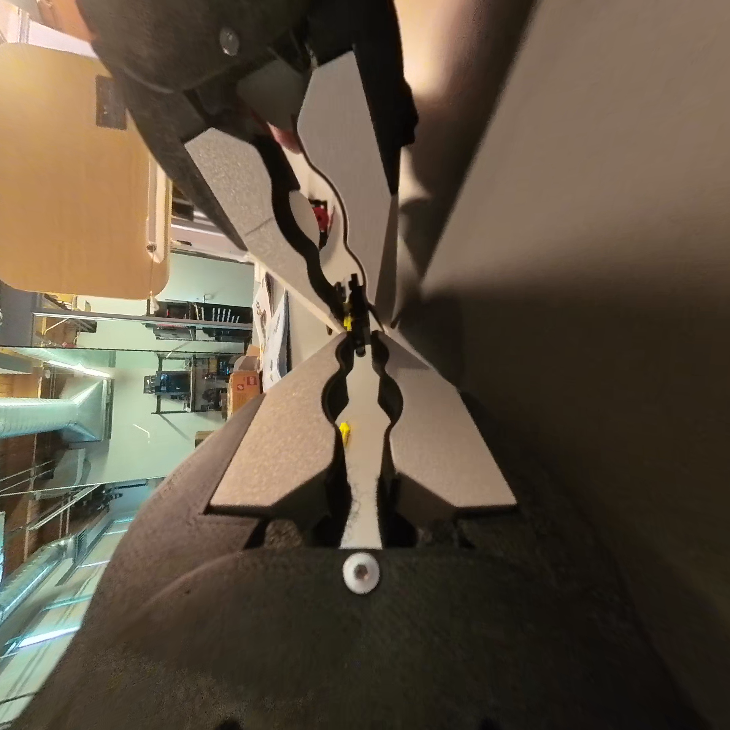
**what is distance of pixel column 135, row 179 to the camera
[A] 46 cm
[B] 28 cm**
[A] 46 cm

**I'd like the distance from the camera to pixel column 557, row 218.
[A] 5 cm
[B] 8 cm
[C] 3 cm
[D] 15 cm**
[B] 8 cm

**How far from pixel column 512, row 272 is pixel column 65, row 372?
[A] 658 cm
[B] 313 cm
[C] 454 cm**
[A] 658 cm

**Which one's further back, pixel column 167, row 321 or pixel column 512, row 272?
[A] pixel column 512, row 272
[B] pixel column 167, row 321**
[B] pixel column 167, row 321

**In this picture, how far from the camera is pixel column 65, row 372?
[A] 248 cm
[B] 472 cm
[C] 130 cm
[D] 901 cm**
[B] 472 cm

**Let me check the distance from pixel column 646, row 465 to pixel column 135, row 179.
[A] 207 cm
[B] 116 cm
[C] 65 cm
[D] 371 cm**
[C] 65 cm

